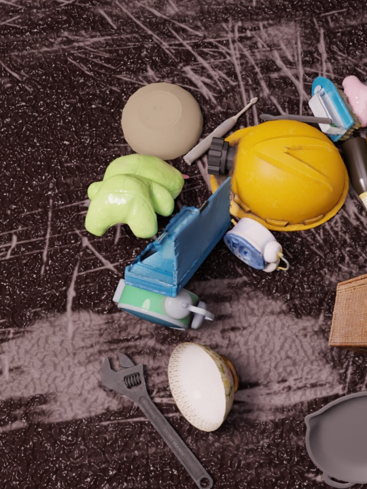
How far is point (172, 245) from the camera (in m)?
0.949
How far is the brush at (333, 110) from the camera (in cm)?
113.9
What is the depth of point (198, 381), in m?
0.973
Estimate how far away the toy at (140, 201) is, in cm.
105.2
